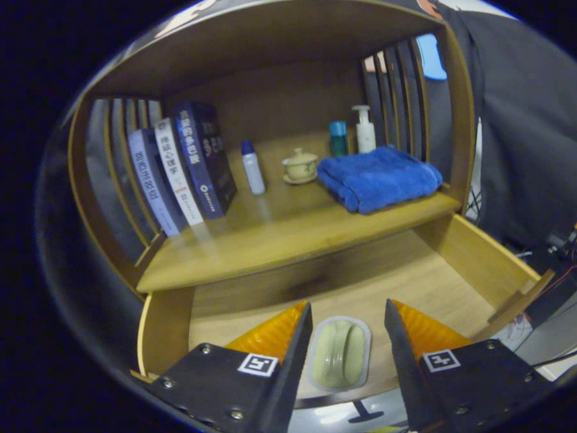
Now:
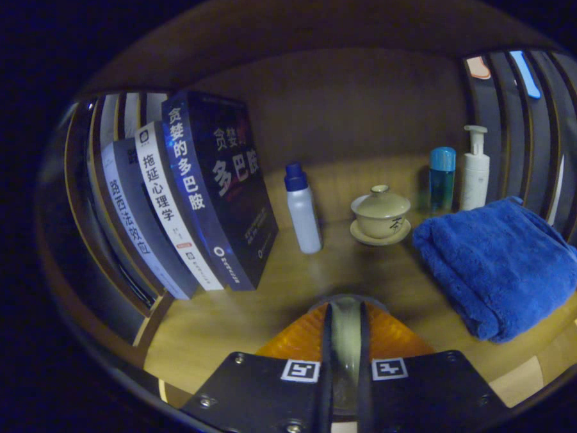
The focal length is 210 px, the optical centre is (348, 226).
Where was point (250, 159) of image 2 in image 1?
[219, 141]
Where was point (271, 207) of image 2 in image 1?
[231, 173]
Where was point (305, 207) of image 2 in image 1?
[254, 164]
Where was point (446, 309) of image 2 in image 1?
[334, 203]
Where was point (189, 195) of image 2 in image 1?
[190, 155]
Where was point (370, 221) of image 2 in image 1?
[292, 168]
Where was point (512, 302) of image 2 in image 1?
[362, 182]
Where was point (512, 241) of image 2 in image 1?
[377, 164]
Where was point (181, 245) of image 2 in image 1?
[179, 189]
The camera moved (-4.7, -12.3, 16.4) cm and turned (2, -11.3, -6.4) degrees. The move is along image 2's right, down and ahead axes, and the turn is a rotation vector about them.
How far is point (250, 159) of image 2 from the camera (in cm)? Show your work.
Same point in image 1: (219, 141)
Lens distortion: too large to triangulate
Depth by eye ~ 26.8 cm
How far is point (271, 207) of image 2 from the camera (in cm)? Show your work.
Same point in image 1: (231, 173)
Lens distortion: too large to triangulate
Depth by eye ~ 34.4 cm
